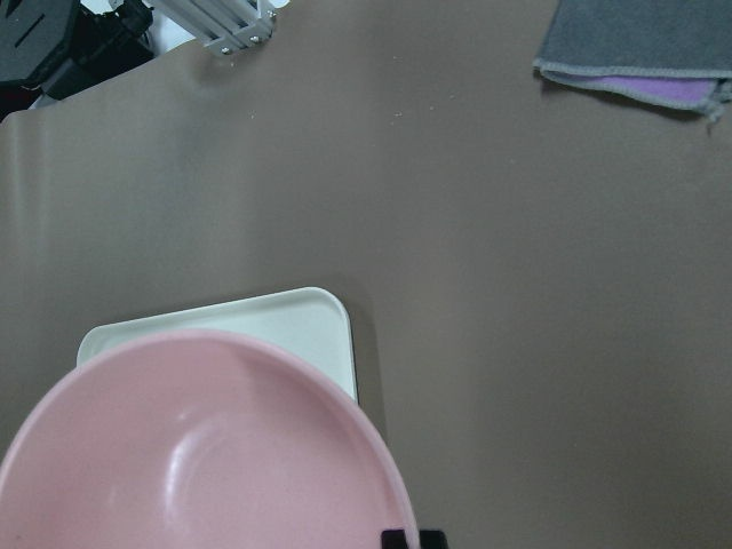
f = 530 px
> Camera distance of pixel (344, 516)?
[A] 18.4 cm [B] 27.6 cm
A
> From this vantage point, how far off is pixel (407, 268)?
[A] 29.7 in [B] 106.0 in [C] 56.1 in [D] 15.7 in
D
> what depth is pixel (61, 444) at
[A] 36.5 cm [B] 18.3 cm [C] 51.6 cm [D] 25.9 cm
B
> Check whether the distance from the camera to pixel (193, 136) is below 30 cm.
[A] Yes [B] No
B
